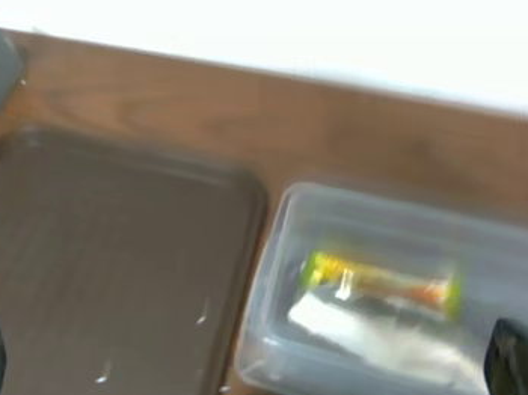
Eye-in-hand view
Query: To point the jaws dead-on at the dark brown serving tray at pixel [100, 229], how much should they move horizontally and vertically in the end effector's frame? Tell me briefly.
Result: Shift 13.6 centimetres to the left and 16.9 centimetres down.
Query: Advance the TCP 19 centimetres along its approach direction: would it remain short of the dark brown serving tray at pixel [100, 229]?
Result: yes
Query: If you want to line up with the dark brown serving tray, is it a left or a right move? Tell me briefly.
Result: Going by the photo, left.
